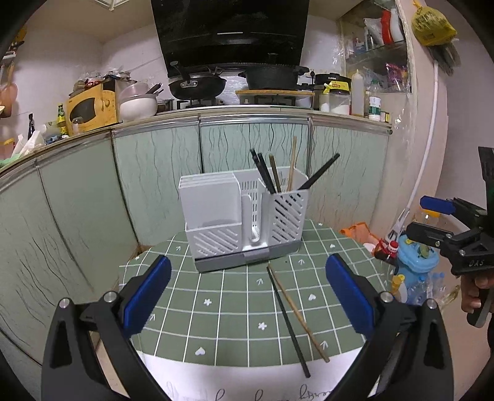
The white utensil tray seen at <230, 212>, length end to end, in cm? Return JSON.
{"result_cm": 23.7}
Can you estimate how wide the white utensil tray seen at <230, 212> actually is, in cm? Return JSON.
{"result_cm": 16.7}
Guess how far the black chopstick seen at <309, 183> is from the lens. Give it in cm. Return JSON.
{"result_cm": 33.6}
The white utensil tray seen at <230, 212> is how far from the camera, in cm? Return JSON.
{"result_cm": 34.4}
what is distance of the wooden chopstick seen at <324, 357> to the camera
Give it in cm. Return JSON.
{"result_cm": 20.1}
